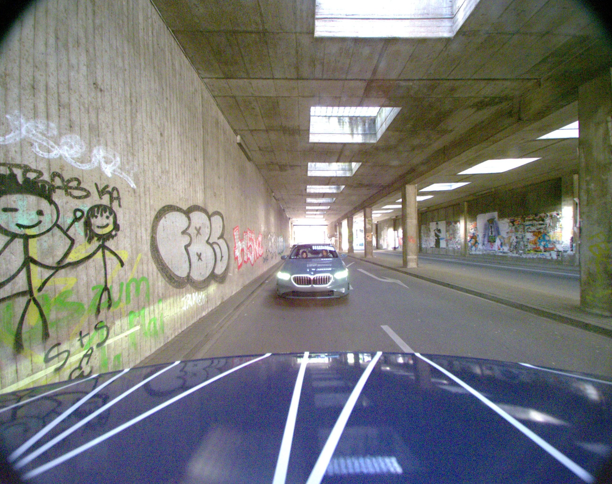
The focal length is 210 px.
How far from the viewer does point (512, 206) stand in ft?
45.4

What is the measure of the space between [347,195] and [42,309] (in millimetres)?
14958

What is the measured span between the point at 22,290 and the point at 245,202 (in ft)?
21.2

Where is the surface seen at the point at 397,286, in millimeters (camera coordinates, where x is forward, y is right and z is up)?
(7726, 3264, -1497)

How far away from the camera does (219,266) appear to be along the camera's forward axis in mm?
5286

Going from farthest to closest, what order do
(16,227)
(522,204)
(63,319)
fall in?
(522,204) → (63,319) → (16,227)

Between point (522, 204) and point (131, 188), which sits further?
point (522, 204)

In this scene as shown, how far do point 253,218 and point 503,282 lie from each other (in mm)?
9851

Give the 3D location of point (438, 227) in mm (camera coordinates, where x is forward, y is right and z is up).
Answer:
(21506, 13179, 1665)

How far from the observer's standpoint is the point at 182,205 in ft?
12.4

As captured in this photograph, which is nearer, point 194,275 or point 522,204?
point 194,275

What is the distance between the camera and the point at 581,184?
379 cm

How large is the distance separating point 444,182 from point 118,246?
14.3m

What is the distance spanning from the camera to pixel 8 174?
1.56 m

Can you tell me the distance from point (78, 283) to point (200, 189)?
2806 mm

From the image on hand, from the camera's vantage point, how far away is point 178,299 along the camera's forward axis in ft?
11.6

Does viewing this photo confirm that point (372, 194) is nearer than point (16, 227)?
No

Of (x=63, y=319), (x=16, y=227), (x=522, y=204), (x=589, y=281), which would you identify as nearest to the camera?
(x=16, y=227)

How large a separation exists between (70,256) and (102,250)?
1.05ft

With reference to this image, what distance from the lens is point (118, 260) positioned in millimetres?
2474

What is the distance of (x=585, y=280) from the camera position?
3.81 m

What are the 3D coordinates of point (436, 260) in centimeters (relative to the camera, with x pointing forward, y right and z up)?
(1727, 1036, -125)

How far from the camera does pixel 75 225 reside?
2020 mm
